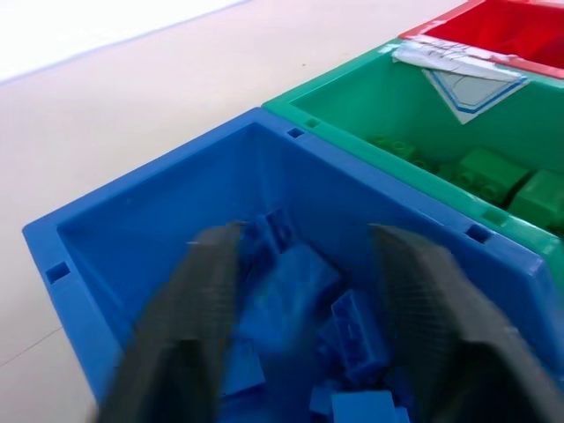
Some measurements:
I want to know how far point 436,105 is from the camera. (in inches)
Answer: 9.0 in
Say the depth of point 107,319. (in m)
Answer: 0.112 m
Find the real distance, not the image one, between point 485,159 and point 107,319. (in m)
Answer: 0.216 m
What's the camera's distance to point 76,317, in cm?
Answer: 10.7 cm
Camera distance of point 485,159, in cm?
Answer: 21.0 cm
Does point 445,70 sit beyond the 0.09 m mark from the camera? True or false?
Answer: true
